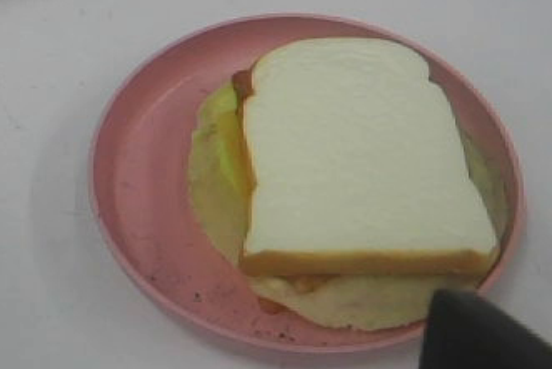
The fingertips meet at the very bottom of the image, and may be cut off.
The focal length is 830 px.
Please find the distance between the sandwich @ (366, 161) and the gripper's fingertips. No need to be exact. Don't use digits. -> Two hundred eighty-one millimetres.
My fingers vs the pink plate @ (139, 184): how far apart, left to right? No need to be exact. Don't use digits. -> Fifteen millimetres left.
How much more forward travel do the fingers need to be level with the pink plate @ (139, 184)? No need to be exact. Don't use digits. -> Two hundred ninety-nine millimetres.
